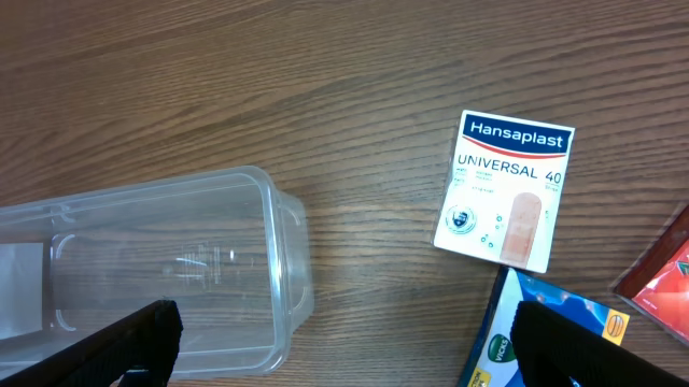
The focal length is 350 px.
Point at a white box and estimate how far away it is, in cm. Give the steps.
Location: (503, 188)
Endpoints: (488, 260), (517, 119)
Size in the image = √((517 - 488)² + (260 - 119)²) = 144 px
Actual size ≈ 10.4 cm
Depth = focal length · actual size / size in the image = 350 · 10.4 / 144 = 25.3 cm
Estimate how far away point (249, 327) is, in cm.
32.3
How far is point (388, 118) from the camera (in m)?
0.317
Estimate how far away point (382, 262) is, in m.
0.303
